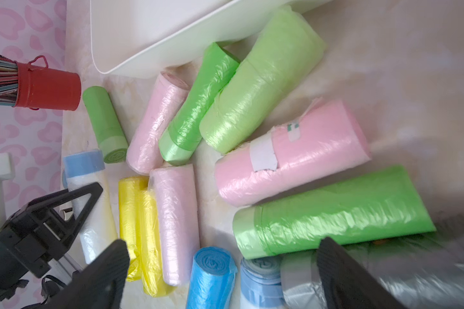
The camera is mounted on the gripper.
Is the blue roll at (213, 270) within a 80 mm straight-line reach from the fingertips of the gripper?
(A) Yes (B) No
(B)
Is your hand currently to the left of the light green roll at (181, 137)?
(A) Yes (B) No
(B)
With respect to the picture, does the light green roll at (181, 137) head down or up to reach the blue roll at (213, 270)?
(A) up (B) down
(B)
Would a 300 mm advance along the gripper axis move the fingertips beyond the level of the light green roll at (181, 137)?
(A) Yes (B) No
(A)
